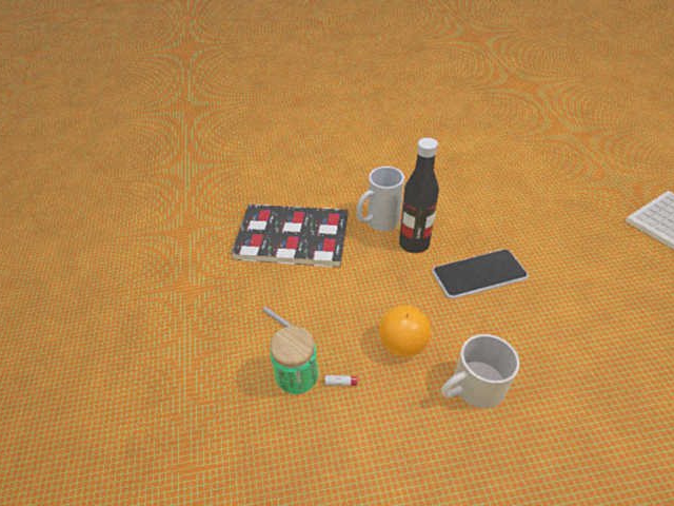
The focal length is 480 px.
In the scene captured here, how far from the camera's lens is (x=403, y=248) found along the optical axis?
953 mm

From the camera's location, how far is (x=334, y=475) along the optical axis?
66.9 centimetres

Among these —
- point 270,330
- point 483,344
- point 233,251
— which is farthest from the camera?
point 233,251

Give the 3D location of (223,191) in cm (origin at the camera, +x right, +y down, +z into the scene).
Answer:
(-26.0, -14.2, 109.4)

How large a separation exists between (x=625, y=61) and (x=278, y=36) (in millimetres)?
1052

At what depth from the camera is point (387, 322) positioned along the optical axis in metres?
0.77

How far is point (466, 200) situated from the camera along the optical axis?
105.0cm

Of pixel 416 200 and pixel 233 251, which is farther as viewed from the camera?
pixel 233 251

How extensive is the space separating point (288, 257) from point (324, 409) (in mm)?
306

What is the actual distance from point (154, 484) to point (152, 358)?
0.679 feet

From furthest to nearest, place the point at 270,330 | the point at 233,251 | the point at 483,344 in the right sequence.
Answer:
the point at 233,251
the point at 270,330
the point at 483,344

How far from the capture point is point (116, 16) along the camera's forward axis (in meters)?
1.85

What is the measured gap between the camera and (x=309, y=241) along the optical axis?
952mm

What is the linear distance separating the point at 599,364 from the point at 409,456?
1.111ft

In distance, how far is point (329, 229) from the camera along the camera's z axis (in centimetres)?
97.5

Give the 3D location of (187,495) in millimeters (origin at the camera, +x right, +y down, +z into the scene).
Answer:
(-204, 333, 650)

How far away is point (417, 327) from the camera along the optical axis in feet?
2.46

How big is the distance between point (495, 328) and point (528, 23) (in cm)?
123.6

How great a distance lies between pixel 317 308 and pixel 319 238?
158 millimetres

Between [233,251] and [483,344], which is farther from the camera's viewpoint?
[233,251]

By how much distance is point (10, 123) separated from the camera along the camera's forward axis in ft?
4.36

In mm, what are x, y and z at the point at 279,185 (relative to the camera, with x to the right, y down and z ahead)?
(-132, -156, 1104)
